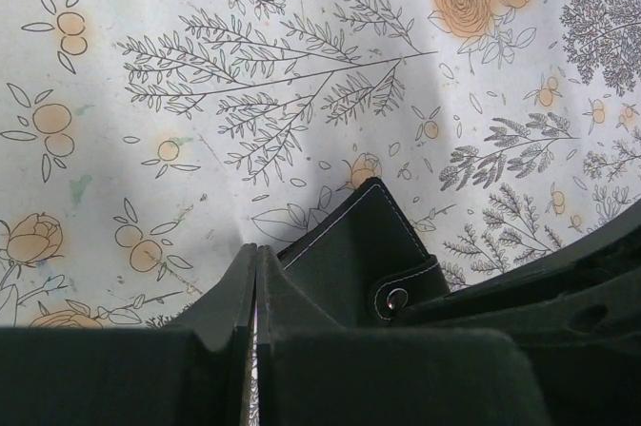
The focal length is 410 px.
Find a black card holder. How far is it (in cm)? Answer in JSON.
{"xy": [361, 264], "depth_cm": 16.9}
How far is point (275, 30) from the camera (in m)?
0.180
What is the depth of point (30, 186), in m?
0.145
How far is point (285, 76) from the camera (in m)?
0.181
